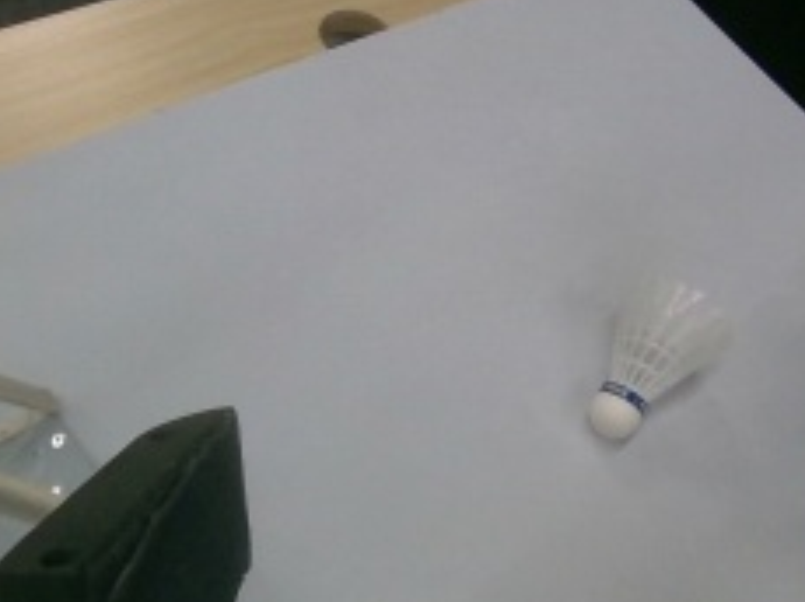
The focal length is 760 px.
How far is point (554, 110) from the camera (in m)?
0.482
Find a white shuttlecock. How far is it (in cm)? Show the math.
Pixel: (673, 334)
Opposite edges: (590, 410), (706, 294)
Size in pixels = √((706 - 590)² + (410 - 294)²) = 164 px
Physical size ≈ 8.0 cm
Distance = focal length · physical size / size in pixels = 760 · 8.0 / 164 = 37.1 cm
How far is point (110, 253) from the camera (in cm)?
35.8
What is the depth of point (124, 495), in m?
0.074
